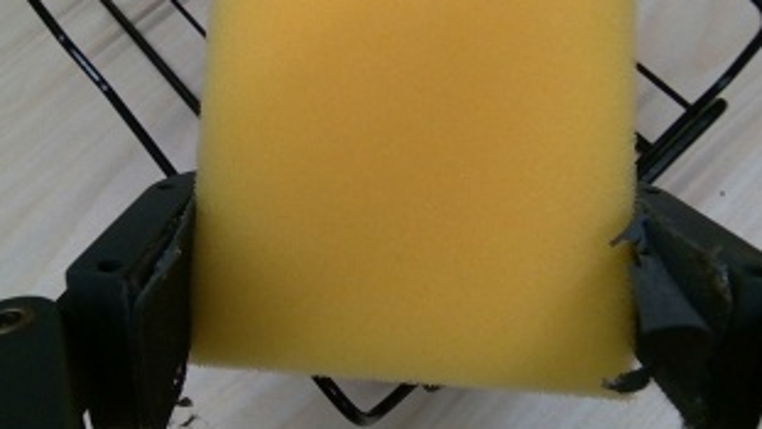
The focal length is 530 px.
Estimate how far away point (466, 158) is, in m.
0.081
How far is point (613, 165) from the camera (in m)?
0.082
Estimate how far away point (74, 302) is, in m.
0.066
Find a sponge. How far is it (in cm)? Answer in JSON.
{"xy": [415, 155], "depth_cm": 8.1}
